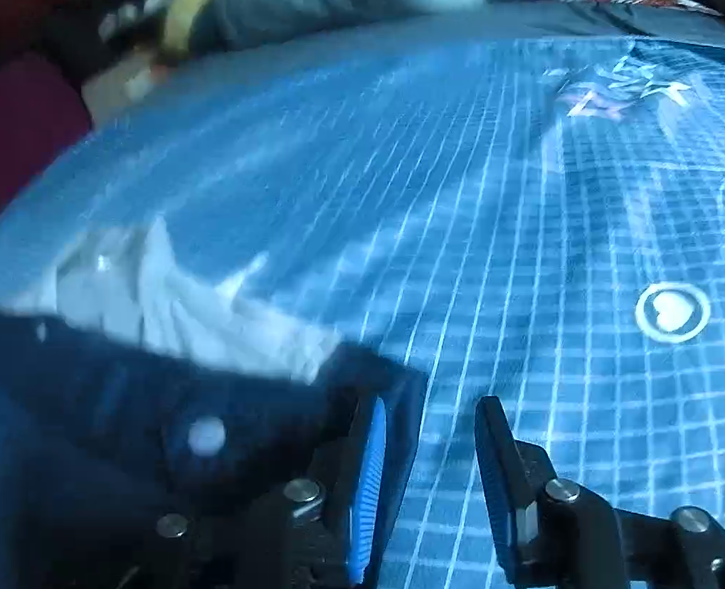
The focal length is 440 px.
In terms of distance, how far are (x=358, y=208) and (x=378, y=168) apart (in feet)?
0.16

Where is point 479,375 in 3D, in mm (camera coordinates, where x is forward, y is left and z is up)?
(173, -48, -33)

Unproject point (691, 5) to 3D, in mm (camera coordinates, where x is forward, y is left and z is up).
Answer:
(600, -693, 651)

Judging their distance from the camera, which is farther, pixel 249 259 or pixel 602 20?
pixel 602 20

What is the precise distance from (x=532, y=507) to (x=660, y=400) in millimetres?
104

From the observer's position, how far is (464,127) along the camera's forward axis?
0.34 metres

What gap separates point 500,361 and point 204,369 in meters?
0.14

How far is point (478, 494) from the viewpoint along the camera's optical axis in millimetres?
136

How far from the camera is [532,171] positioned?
268 millimetres

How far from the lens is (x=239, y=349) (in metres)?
0.22

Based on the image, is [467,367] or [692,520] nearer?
[692,520]

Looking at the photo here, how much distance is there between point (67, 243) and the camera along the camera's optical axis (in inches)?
14.87

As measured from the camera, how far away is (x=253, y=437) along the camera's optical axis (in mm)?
171

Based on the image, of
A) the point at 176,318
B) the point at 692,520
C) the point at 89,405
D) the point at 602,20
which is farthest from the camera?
the point at 602,20

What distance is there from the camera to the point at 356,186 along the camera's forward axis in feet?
1.00

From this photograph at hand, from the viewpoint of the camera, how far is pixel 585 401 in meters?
0.15

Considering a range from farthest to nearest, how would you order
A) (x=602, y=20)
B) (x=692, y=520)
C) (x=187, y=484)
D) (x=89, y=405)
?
1. (x=602, y=20)
2. (x=89, y=405)
3. (x=187, y=484)
4. (x=692, y=520)

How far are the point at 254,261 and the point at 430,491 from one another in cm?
18.5

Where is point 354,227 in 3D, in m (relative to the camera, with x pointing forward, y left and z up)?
(0.272, 0.005, 0.041)

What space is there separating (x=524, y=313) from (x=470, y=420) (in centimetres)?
5.8

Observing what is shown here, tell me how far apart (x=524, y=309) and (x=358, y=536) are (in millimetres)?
143

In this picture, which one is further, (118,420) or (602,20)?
(602,20)

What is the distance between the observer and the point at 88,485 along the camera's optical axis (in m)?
0.16
